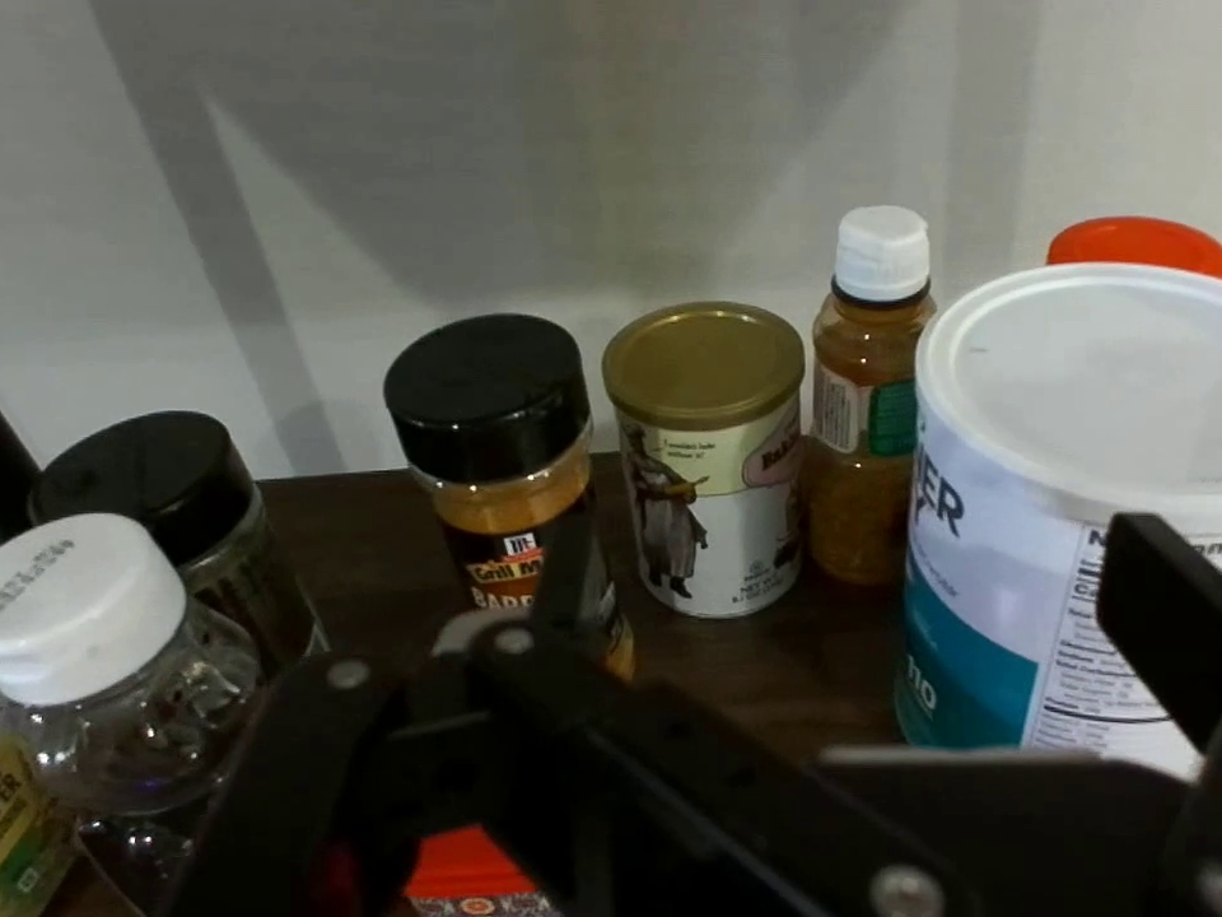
Tell me how wide the can at pixel (708, 471) is.
63 mm
What's farther from the viewpoint: the red-lidded box at pixel (474, 866) or the red lid at pixel (1141, 242)?
The red lid
Report the longest visible dimension of the can at pixel (708, 471).
120 mm
Which has the larger depth value, the tub at pixel (988, 559) or the can at pixel (708, 471)?
The can
